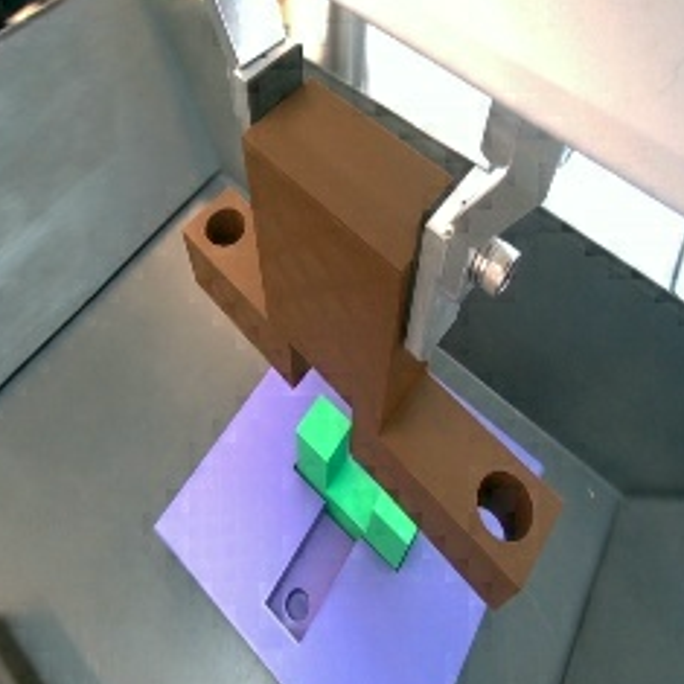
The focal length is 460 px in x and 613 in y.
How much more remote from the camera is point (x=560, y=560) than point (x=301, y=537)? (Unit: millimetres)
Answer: about 57 millimeters
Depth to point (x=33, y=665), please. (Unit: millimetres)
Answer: about 348 millimeters
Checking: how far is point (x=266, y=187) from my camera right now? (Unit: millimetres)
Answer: about 136 millimeters
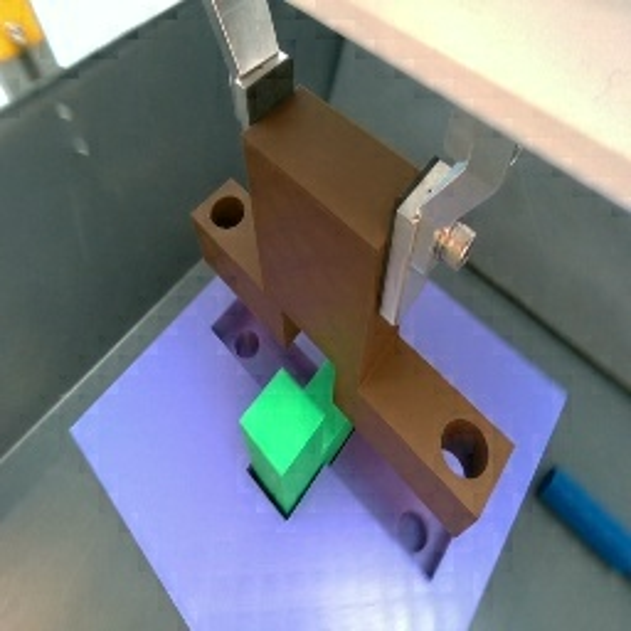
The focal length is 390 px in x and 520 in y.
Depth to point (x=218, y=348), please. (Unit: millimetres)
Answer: about 264 millimeters
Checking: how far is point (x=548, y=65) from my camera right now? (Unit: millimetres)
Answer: about 63 millimeters
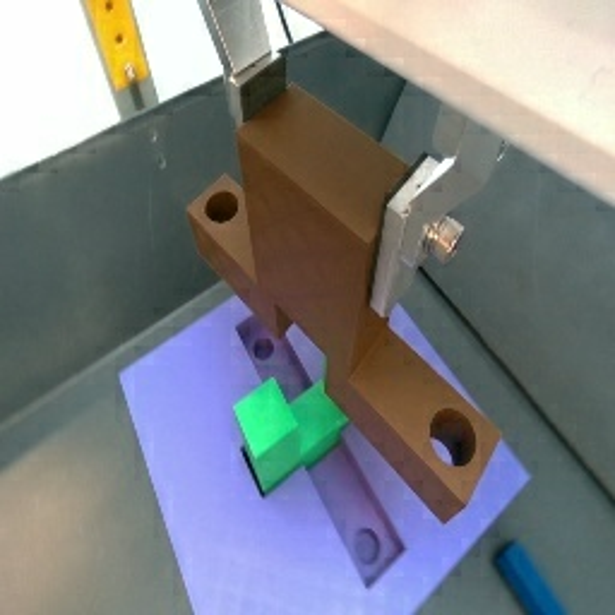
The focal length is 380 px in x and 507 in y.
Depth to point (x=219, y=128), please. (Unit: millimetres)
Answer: about 347 millimeters
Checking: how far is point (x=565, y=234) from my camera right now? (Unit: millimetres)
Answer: about 326 millimeters
